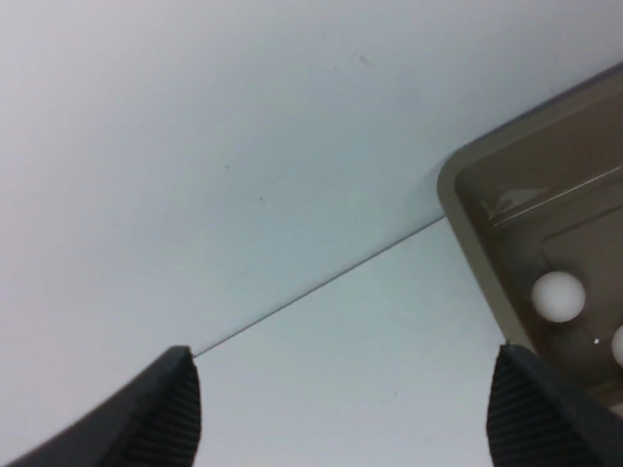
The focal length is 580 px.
(1) The bin seen at (474, 259) — depth in millimetres?
Solution: 436 mm
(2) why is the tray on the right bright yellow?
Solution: it isn't yellow, it's a dark brownish grey.
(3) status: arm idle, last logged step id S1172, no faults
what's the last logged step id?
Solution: it's S1172
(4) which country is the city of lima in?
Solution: lima is in peru.
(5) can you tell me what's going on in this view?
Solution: a pale, smooth surface with a thin diagonal seam fills most of the view. on the right there's part of a dark brownish-grey tray or bin with whitish round things in it. two dark gripper fingers poke in from the bottom corners.
(6) What's the z-distance of the spot at (138, 409) from the camera in millimetres?
Solution: 90 mm
(7) From where the camera sits, does the spot at (113, 353) lie nearer than the spot at (322, 148)? True or false?
Solution: false
(8) Please determine whether the spot at (406, 63) is closer to the camera than the spot at (568, 275). True or false?
Solution: true
